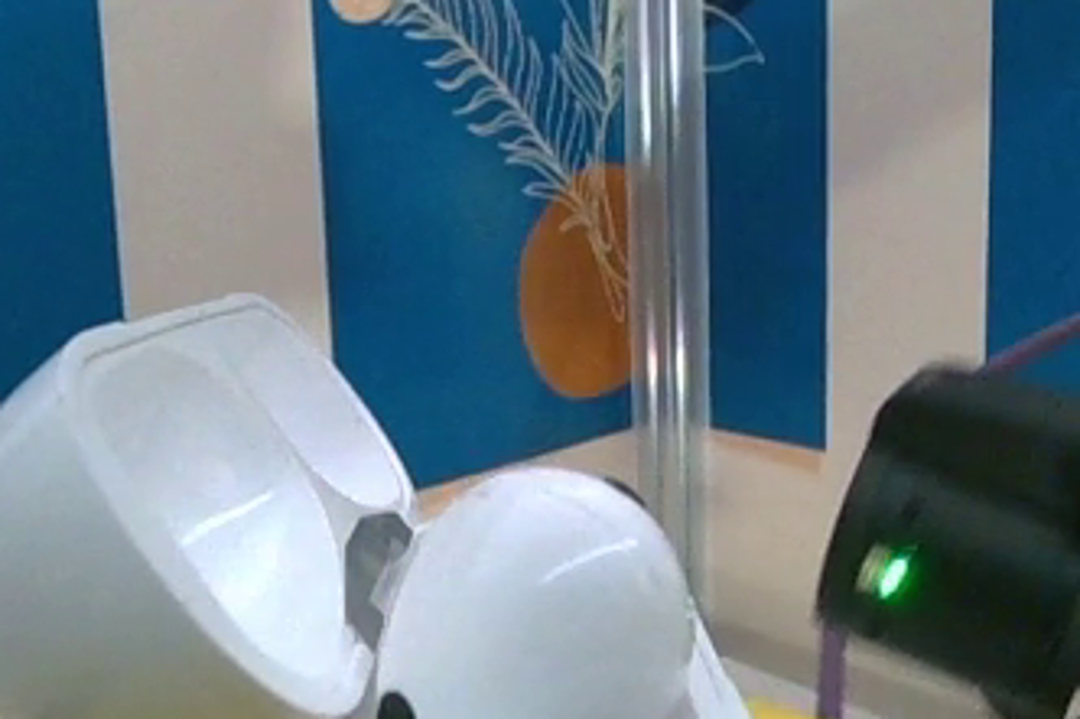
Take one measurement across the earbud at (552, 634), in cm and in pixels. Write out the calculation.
Actual span ≈ 1.7 cm
Endpoints: (385, 634), (694, 634)
Span in the image = 694 − 385 = 309 px
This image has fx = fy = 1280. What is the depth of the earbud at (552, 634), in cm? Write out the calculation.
Depth = focal length × actual span ÷ span in the image = 1280 × 1.7 ÷ 309 = 7.0 cm
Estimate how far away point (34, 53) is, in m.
0.614
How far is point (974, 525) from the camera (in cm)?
27.8
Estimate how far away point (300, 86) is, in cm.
71.7
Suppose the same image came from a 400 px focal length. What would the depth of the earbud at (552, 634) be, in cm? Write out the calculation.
Depth = focal length × actual span ÷ span in the image = 400 × 1.7 ÷ 309 = 2.2 cm
